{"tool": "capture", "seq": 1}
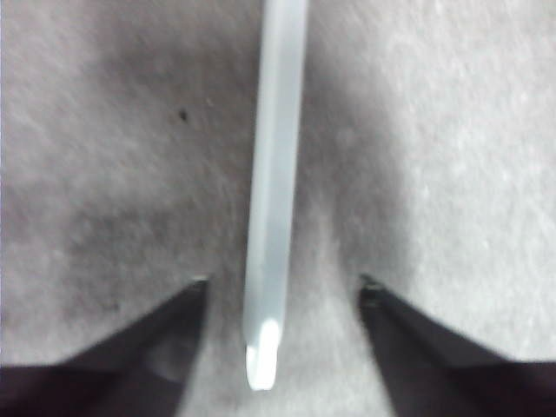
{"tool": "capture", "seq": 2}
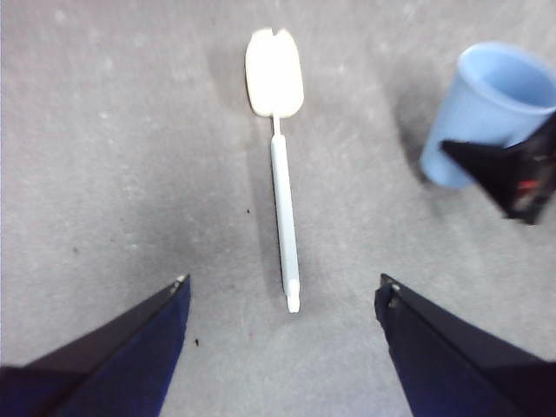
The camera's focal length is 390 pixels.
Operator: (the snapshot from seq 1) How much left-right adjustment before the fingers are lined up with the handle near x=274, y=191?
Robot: left 4 mm
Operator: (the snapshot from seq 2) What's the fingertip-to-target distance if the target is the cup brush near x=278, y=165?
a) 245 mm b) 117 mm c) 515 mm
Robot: a) 245 mm
